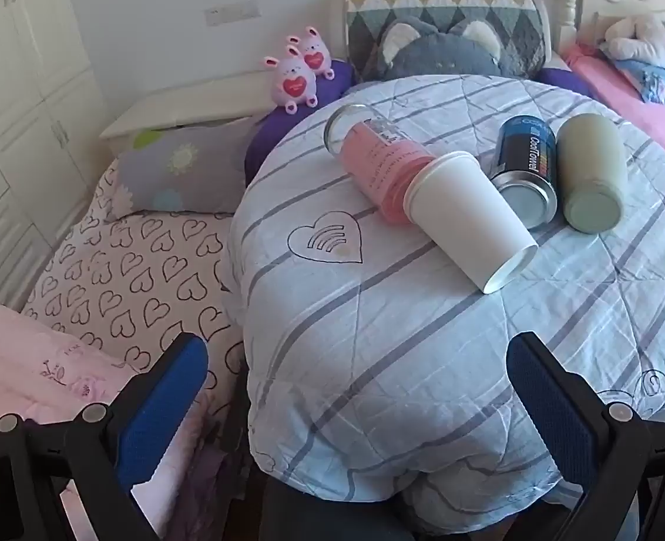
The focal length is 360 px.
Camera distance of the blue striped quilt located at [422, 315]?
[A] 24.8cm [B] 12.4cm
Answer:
A
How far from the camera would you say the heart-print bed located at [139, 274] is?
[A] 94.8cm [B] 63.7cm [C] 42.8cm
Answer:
A
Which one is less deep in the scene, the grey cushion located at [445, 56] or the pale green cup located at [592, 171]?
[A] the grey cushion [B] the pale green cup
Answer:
B
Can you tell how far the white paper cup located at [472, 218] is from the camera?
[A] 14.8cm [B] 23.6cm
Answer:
B
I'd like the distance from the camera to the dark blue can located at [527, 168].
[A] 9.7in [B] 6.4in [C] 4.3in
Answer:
A
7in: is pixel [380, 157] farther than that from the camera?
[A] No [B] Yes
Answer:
B
